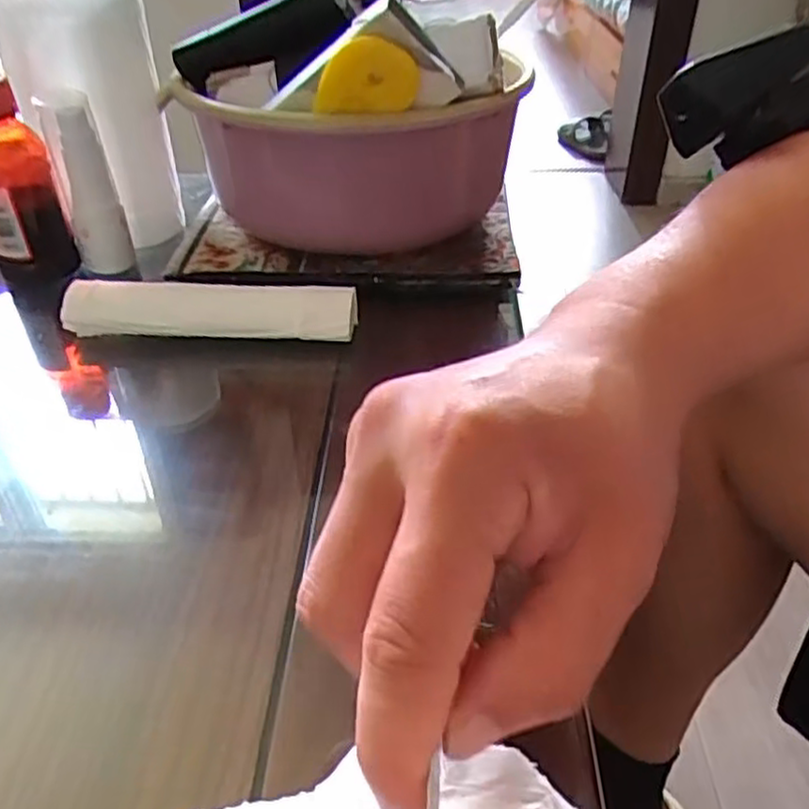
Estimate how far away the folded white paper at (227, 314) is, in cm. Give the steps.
Endpoints: (60, 308), (357, 312)
Actual size ≈ 15.1 cm
Apparent size = √((357 − 60)² + (312 − 308)²) = 297 px
Focal length ≈ 720 px
Distance = focal length × actual size ÷ apparent size = 720 × 15.1 ÷ 297 = 36.6 cm
